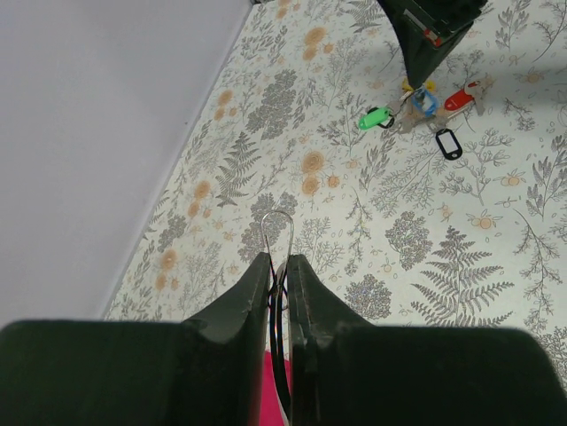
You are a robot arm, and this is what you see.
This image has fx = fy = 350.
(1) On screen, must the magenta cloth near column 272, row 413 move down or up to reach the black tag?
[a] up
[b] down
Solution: a
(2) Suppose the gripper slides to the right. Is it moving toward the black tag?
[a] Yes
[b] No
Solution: a
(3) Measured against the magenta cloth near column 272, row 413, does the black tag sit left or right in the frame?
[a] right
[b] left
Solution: a
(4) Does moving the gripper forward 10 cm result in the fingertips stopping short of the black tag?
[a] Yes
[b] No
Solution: a
